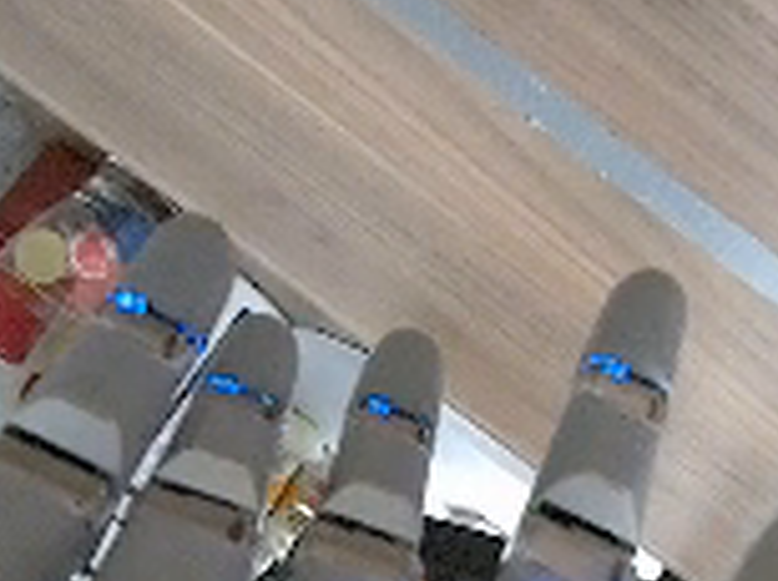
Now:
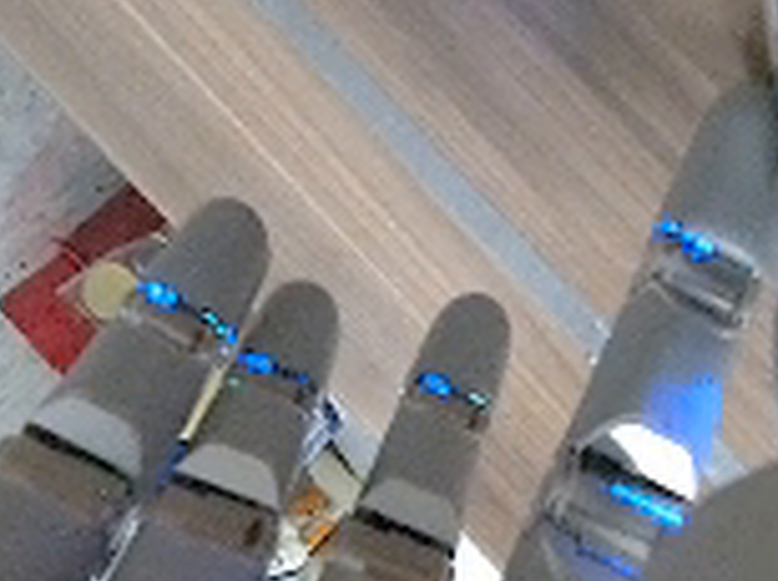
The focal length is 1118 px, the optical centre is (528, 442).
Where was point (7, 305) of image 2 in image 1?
out of view
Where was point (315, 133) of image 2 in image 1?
out of view
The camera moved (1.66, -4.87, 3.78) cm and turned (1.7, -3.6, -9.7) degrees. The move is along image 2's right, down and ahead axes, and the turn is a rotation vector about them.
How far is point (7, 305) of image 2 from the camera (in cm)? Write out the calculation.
Match in image 1: out of view, so can't triangulate
Depth ≈ 77.3 cm
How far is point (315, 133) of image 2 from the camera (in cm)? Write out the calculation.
Match in image 1: out of view, so can't triangulate
Depth ≈ 28.9 cm
